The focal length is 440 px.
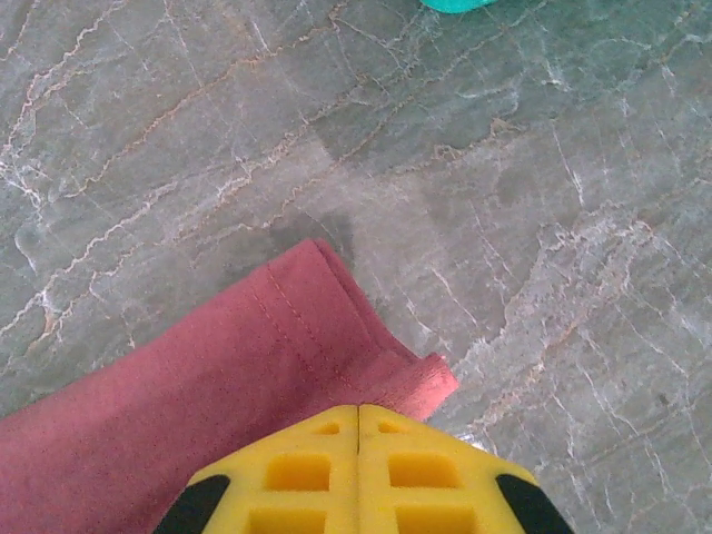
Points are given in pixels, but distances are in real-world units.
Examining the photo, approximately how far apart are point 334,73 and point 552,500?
0.581 feet

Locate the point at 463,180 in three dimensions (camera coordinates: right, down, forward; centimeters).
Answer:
(3.7, -3.0, 15.6)

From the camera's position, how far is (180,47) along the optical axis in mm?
143

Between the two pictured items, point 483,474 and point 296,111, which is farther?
point 296,111

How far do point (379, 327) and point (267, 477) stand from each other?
8.5 cm

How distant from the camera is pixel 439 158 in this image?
155mm

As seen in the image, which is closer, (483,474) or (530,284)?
(483,474)

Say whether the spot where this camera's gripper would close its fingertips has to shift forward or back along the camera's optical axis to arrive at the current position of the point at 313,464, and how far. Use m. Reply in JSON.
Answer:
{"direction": "back", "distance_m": 0.022}

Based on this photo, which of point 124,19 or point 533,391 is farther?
point 533,391

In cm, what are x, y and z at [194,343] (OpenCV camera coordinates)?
(-5.5, 2.6, 14.3)

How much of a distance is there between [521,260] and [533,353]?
3.5 cm

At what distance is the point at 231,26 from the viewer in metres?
0.145

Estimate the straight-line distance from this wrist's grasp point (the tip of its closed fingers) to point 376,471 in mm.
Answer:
28

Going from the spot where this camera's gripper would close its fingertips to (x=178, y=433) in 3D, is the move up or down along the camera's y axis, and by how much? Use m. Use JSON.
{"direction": "down", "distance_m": 0.021}

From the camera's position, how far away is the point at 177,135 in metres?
0.144

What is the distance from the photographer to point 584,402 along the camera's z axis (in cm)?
16.5

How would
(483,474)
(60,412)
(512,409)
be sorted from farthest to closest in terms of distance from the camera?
1. (512,409)
2. (60,412)
3. (483,474)

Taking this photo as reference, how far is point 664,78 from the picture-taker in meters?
0.163

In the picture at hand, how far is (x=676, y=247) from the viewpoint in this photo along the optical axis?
0.546 ft

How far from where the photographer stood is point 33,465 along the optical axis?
13.7cm

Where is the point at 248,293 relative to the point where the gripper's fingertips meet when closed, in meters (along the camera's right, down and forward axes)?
(-0.038, -0.025, 0.051)

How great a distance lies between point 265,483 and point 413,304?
0.320 feet

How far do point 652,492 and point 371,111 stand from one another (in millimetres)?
182

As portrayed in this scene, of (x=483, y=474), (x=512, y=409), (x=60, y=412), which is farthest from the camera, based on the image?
(x=512, y=409)

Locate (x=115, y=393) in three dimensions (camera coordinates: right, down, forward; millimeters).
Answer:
(-80, 42, 140)

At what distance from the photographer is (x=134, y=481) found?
14.1cm

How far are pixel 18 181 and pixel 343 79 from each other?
0.366 feet
